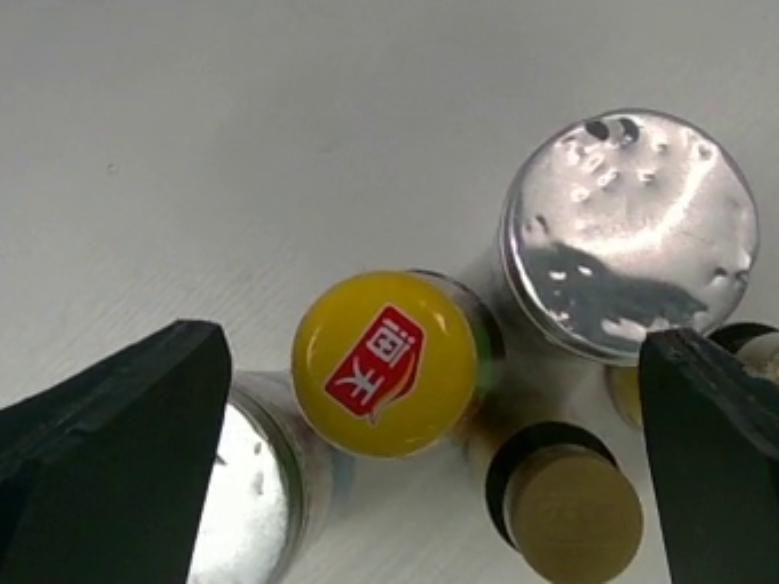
1. Please say distance from gripper finger tip until the silver-lidded jar at (626, 227). Report lengths in cm.
about 6.7 cm
